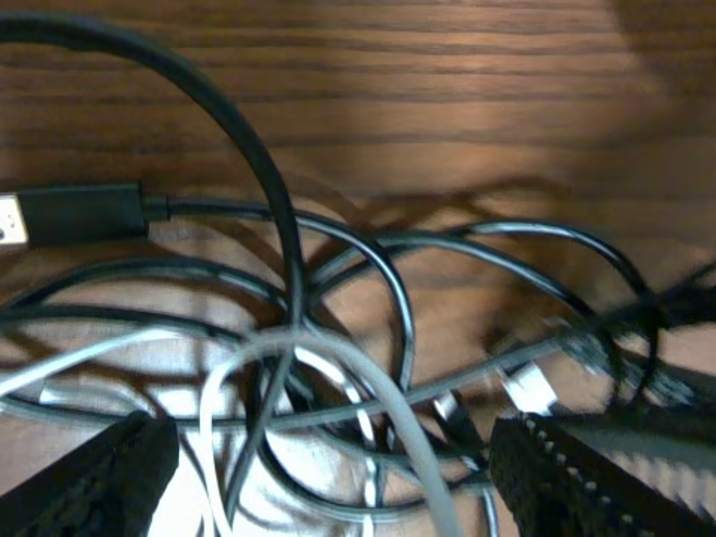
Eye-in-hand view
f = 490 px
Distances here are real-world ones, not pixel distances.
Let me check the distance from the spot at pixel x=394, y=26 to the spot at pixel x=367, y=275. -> 7.3 centimeters.
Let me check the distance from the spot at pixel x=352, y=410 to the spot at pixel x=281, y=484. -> 3.3 centimeters.
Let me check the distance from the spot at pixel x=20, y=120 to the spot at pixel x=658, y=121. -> 20.7 centimeters.
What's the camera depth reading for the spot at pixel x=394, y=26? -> 13.9 centimeters.
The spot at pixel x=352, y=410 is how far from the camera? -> 15.0 centimeters.
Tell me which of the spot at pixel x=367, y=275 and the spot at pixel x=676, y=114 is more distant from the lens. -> The spot at pixel x=676, y=114.
